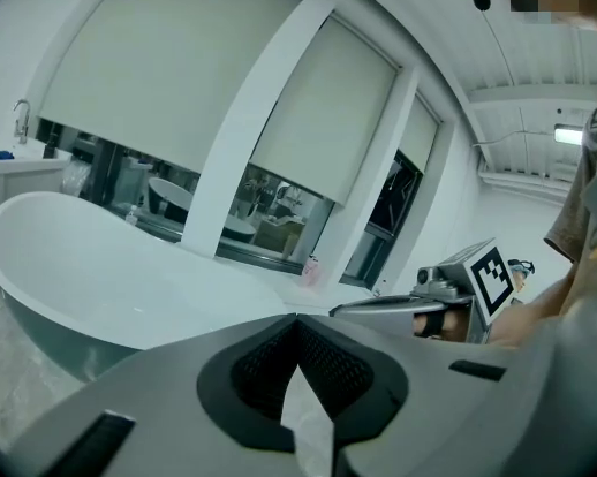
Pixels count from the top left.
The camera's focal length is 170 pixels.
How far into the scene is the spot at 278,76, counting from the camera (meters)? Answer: roughly 0.72 m
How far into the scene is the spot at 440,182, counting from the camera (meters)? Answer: roughly 1.40 m
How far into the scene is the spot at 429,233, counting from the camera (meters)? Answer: roughly 1.55 m
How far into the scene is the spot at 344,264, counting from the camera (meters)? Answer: roughly 1.24 m
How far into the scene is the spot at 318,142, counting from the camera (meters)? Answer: roughly 1.06 m
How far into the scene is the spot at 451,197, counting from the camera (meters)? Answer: roughly 1.55 m
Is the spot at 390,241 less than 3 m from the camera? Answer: yes
